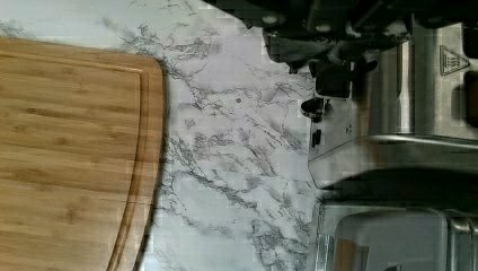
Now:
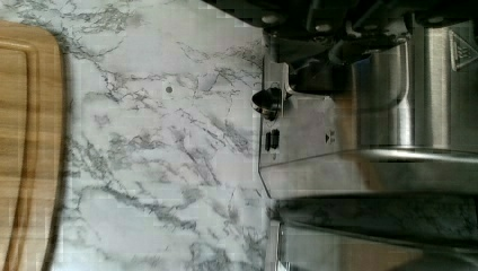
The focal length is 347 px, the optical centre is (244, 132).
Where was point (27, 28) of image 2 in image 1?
[140, 57]
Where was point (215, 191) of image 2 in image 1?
[273, 180]
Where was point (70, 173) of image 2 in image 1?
[167, 160]
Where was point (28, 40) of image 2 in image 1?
[141, 65]
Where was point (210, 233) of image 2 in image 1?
[267, 213]
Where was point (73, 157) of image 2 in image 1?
[169, 149]
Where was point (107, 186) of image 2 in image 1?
[192, 171]
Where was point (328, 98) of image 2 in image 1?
[349, 100]
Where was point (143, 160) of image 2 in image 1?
[218, 154]
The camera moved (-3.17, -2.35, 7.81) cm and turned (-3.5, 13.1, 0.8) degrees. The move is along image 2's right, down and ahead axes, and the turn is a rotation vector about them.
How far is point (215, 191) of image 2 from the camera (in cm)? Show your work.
Same point in image 1: (273, 180)
Lens distortion: small
Without the rotation = (273, 180) rotated by (3.5, -13.1, -0.8) degrees = (194, 159)
Shift in y = 159 - 191 = -32 px
Pixels from centre = 159 - 132 = 27 px
Depth = (focal length * move down - pixels from centre * move ahead) / shift = (347 * (-2.35) - 27 * 7.81) / (-32) = (-815.45 - 210.87) / (-32) = -1026.32 / (-32) = 32.1 cm
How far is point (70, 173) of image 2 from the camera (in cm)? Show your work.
Same point in image 1: (167, 160)
Lens distortion: small
Without the rotation = (167, 160) rotated by (3.5, -13.1, -0.8) degrees = (78, 142)
Shift in y = 142 - 173 = -31 px
Pixels from centre = 142 - 132 = 10 px
Depth = (focal length * move down - pixels from centre * move ahead) / shift = (347 * (-2.35) - 10 * 7.81) / (-31) = (-815.45 - 78.1) / (-31) = -893.55 / (-31) = 28.8 cm
